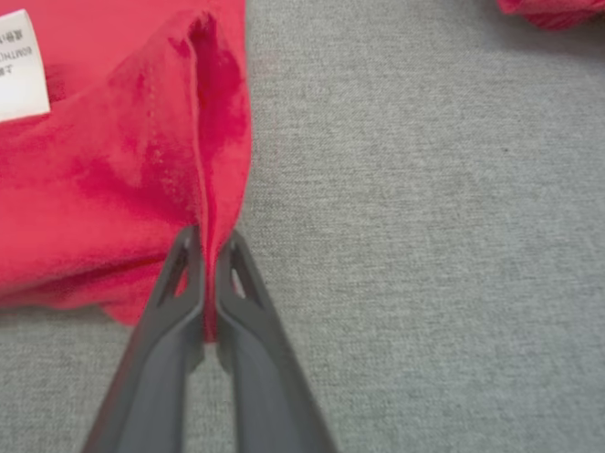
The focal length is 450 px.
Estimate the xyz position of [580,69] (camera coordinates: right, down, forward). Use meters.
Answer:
(0.115, -0.066, 0.214)

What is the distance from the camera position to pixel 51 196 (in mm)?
126

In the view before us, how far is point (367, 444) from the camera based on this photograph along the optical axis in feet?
0.433

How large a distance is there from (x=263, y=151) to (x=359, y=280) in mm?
56

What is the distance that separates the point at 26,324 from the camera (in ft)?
0.410

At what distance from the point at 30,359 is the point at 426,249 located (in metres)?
0.128

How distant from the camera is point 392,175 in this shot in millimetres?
170

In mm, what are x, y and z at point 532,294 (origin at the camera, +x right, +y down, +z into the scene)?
(69, 21, 159)

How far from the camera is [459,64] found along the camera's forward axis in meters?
0.204

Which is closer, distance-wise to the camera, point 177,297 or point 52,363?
point 177,297

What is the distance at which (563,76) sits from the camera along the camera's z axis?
211 millimetres

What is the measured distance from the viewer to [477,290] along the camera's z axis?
156mm

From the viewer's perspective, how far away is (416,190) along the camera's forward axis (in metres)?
0.169

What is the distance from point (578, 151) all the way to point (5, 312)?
20.9cm

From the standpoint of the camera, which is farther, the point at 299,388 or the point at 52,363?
the point at 52,363

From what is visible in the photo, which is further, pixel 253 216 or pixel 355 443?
pixel 253 216

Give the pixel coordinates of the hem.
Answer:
[203,149]

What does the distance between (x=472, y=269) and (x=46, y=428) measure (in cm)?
13.7
